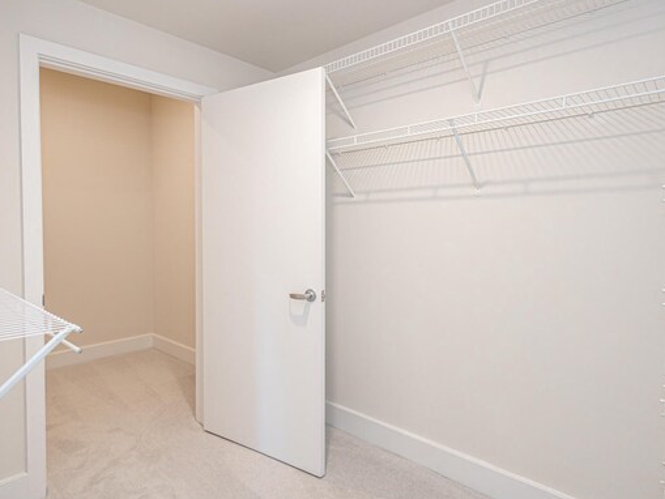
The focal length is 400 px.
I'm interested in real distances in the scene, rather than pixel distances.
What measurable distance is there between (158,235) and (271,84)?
246 centimetres

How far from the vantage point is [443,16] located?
6.55ft

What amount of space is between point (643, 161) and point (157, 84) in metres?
2.31

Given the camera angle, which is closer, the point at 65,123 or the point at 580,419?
the point at 580,419

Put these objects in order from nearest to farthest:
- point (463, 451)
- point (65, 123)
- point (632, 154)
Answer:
point (632, 154)
point (463, 451)
point (65, 123)

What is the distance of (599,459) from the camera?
1.63 metres

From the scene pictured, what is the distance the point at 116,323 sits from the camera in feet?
12.5

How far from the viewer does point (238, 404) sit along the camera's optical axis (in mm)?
2318

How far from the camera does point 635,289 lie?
5.08ft

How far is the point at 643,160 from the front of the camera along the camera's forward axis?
1516 millimetres

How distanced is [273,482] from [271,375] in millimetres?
505

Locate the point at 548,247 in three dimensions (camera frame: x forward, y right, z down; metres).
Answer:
(1.74, 0.92, -0.01)

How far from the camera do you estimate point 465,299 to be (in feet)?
6.53

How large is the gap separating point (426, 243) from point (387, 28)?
3.96ft

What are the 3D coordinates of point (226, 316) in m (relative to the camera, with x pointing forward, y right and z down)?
(2.36, -0.62, 0.39)

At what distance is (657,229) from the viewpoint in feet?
4.92

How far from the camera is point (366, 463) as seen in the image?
2.16 metres

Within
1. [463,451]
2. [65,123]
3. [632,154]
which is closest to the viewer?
[632,154]

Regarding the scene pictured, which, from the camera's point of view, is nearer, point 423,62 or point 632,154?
point 632,154

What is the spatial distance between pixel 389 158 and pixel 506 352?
45.5 inches

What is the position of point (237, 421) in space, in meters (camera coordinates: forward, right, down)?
(2.32, -0.55, 0.99)

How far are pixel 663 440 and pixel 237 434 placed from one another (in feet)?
6.47

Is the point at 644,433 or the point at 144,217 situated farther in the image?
the point at 144,217
